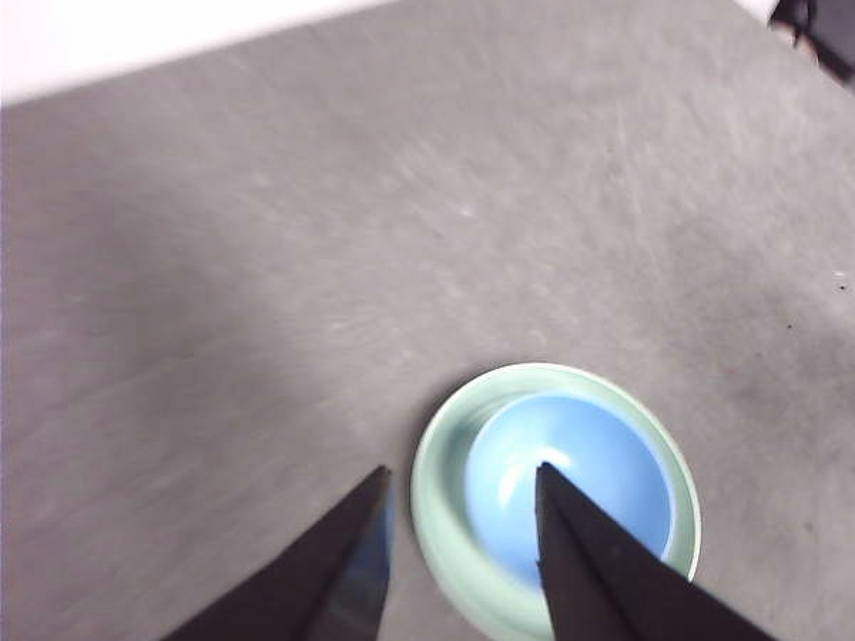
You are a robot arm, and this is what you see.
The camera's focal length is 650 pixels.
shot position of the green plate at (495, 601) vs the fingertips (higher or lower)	Lower.
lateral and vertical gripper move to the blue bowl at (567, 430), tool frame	2.8 inches right, 6.2 inches down.
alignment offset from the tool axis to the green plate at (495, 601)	0.7 inches right, 9.2 inches down.
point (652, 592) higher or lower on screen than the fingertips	Lower.
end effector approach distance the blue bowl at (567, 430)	11.7 inches.
